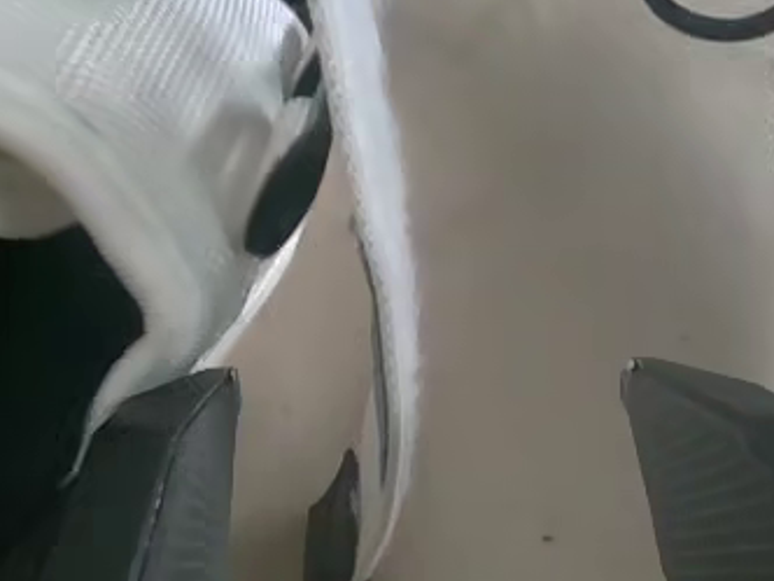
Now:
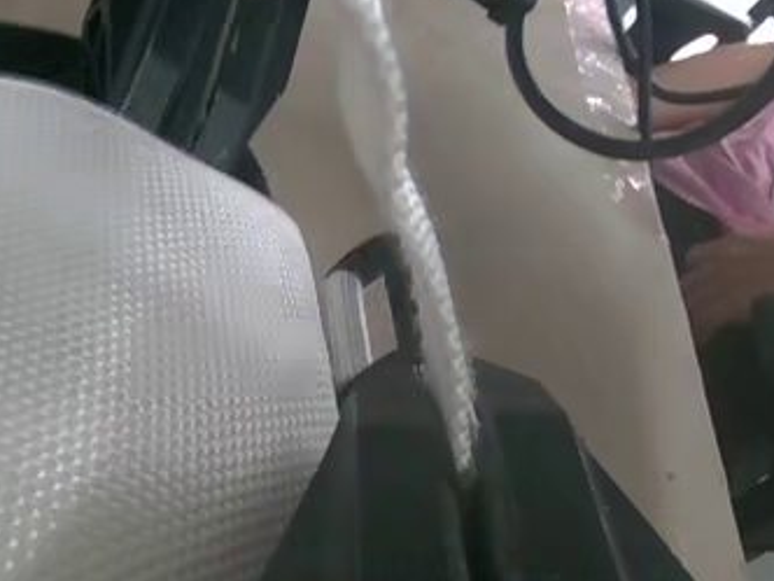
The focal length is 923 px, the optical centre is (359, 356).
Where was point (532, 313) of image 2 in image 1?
[638, 219]
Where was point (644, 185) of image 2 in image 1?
out of view
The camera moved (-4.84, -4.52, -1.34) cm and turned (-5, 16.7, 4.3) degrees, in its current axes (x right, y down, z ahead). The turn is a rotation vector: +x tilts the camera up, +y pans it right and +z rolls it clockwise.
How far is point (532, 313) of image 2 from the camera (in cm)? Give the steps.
Match in image 1: (638, 219)
Lens distortion: small
Without the rotation = (638, 219) rotated by (5, -16.7, -4.3) degrees = (350, 132)
Disparity in x = 350 − 532 = -182 px
Pixels from centre = 350 − 359 = -9 px
Depth = (focal length × move right − pixels from centre × move ahead) / disparity = (923 × (-4.84) − (-9) × (-1.34)) / (-182) = (-4467.32 − 12.06) / (-182) = -4479.38 / (-182) = 24.6 cm
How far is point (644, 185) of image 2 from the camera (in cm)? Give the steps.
Match in image 1: out of view, so can't triangulate
Depth ≈ 33.2 cm
